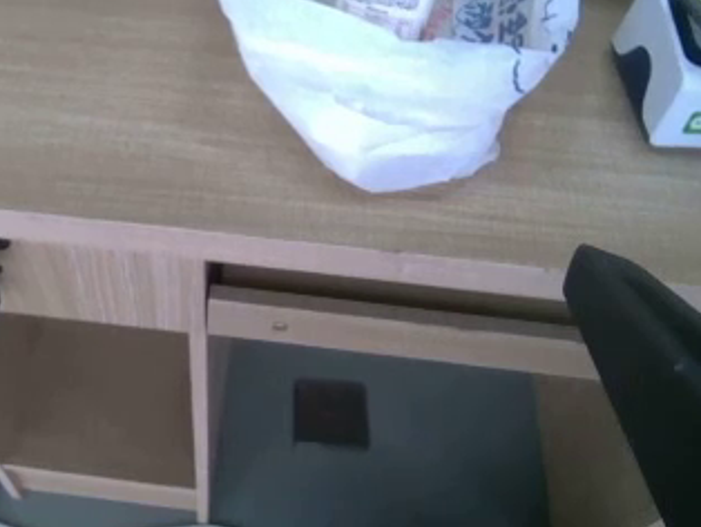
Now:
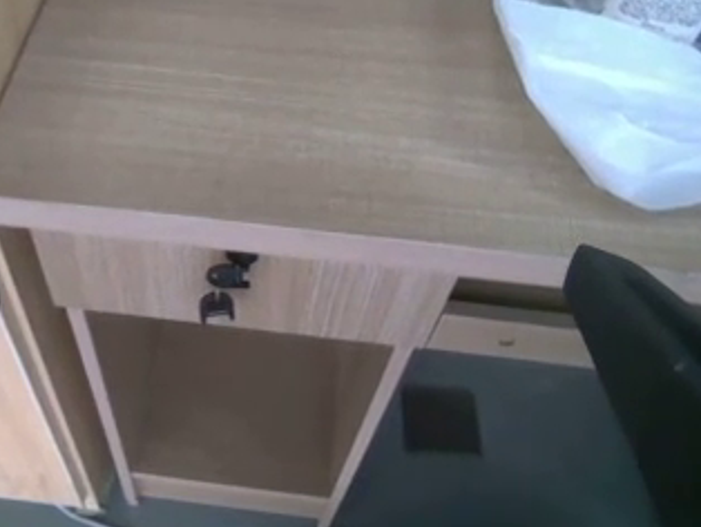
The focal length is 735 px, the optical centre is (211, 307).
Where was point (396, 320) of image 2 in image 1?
[166, 305]
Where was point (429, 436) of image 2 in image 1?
[315, 429]
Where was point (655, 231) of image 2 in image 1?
[377, 212]
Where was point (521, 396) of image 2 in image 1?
[411, 389]
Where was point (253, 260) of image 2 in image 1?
[5, 245]
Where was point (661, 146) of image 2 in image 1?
[373, 127]
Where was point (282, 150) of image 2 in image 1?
[25, 136]
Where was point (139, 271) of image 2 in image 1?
out of view
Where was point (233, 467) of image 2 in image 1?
[103, 459]
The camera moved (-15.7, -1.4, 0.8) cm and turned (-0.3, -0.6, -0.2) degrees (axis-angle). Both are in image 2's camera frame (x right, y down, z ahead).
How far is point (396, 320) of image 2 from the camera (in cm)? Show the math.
Match in image 1: (166, 305)
Lens distortion: small
Without the rotation = (166, 305) rotated by (0.3, 0.6, 0.2) degrees = (174, 301)
Disparity in x = 174 - 396 = -222 px
Pixels from centre = 174 - 211 = -37 px
Depth = (focal length * move right - pixels from centre * move ahead) / disparity = (735 * (-15.7) - (-37) * 0.8) / (-222) = (-11539.5 - (-29.6)) / (-222) = -11509.9 / (-222) = 51.8 cm
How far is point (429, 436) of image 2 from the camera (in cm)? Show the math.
Match in image 1: (315, 429)
Lens distortion: small
Without the rotation = (315, 429) rotated by (0.3, 0.6, 0.2) degrees = (322, 426)
Disparity in x = 322 - 429 = -107 px
Pixels from centre = 322 - 211 = 111 px
Depth = (focal length * move right - pixels from centre * move ahead) / disparity = (735 * (-15.7) - 111 * 0.8) / (-107) = (-11539.5 - 88.8) / (-107) = -11628.3 / (-107) = 108.7 cm
